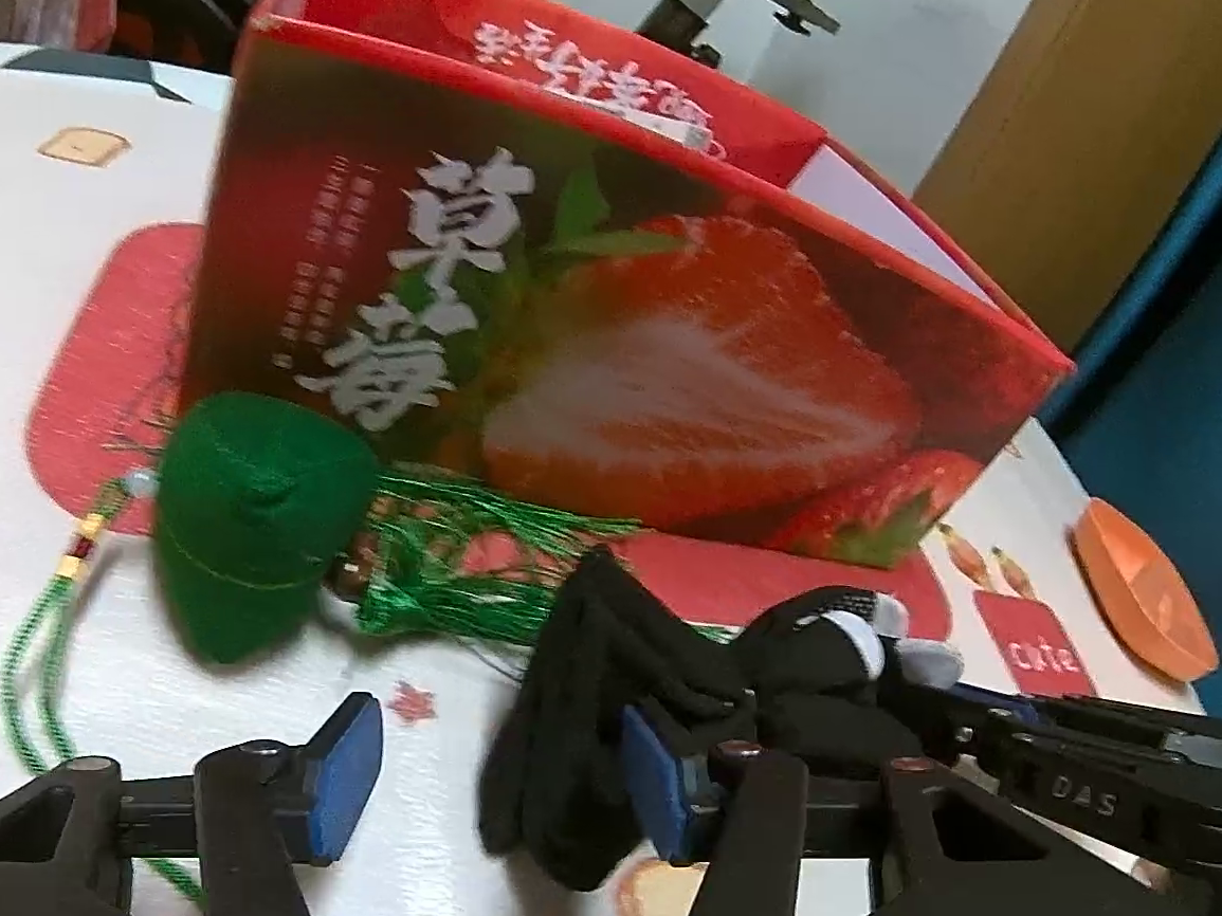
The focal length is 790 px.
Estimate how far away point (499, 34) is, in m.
0.333
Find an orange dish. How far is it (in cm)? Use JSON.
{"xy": [1143, 594], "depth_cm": 39.8}
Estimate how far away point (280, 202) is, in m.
0.169
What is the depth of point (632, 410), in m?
0.235
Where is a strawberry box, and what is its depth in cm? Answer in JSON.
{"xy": [619, 319], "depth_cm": 20.8}
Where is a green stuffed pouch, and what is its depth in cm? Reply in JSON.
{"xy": [249, 542], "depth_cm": 15.9}
